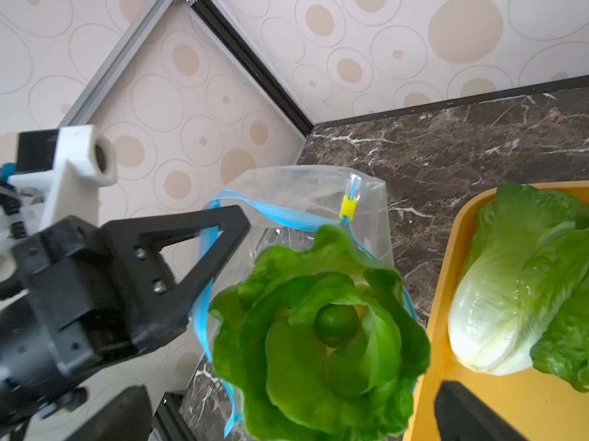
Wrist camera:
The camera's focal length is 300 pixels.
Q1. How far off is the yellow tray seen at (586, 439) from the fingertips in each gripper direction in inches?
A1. right: 10.3 / down: 7.4 / forward: 3.9

